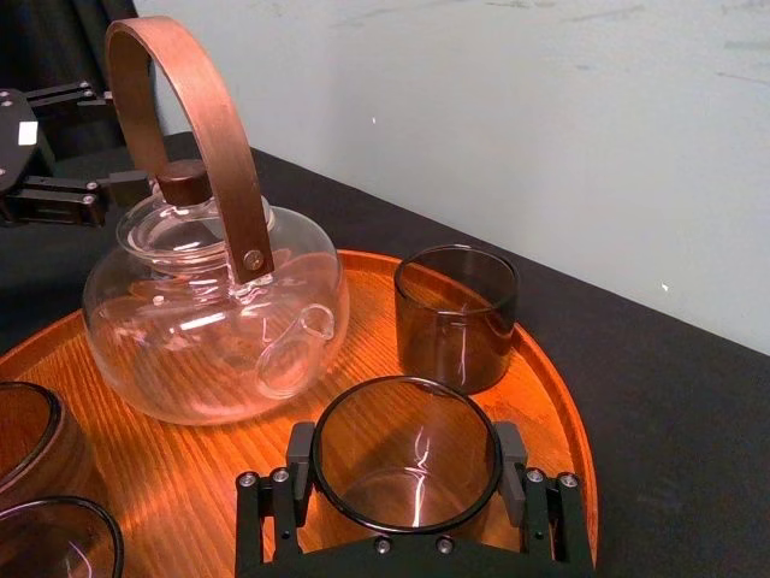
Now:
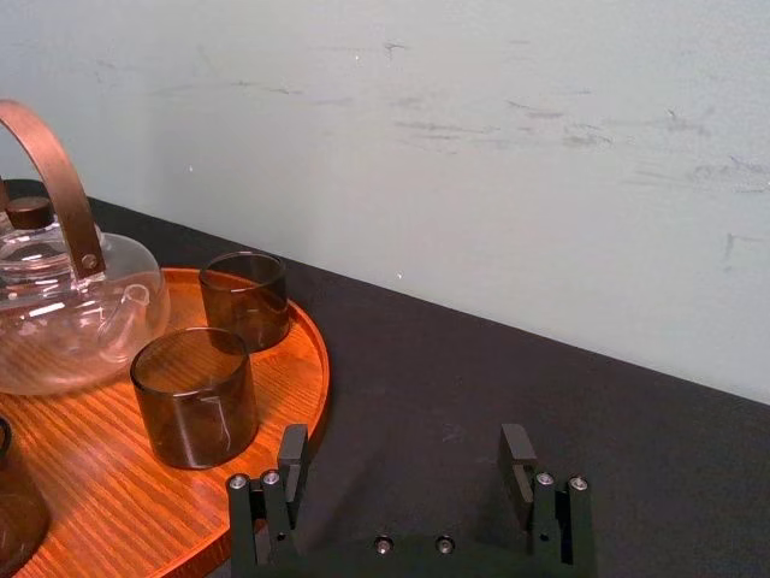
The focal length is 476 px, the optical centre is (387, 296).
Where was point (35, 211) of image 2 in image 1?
[191, 181]
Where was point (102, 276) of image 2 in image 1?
[269, 278]
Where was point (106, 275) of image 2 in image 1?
[274, 276]
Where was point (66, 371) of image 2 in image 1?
[221, 399]
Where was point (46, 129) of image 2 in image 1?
[206, 56]
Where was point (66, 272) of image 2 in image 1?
[224, 267]
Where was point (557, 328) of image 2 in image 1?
out of view
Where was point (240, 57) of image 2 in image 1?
out of view
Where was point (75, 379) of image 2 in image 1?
[231, 411]
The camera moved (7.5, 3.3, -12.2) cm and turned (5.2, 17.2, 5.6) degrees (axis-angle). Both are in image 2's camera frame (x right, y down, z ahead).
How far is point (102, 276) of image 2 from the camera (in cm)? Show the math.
In image 1: (269, 278)
Lens distortion: small
Without the rotation = (269, 278) rotated by (-5.2, -17.2, -5.6) degrees = (100, 343)
Parallax in y = 343 - 276 = 67 px
Pixels from centre = 343 - 296 = 47 px
Depth = (focal length × move down - pixels from centre × move ahead) / parallax = (476 × 3.3 - 47 × (-12.2)) / 67 = (1570.8 - (-573.4)) / 67 = 2144.2 / 67 = 32.0 cm
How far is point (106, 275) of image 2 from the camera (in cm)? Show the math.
In image 1: (274, 276)
Lens distortion: small
Without the rotation = (274, 276) rotated by (-5.2, -17.2, -5.6) degrees = (106, 340)
Parallax in y = 340 - 275 = 65 px
Pixels from centre = 340 - 296 = 44 px
Depth = (focal length × move down - pixels from centre × move ahead) / parallax = (476 × 3.3 - 44 × (-12.2)) / 65 = (1570.8 - (-536.8)) / 65 = 2107.6 / 65 = 32.4 cm
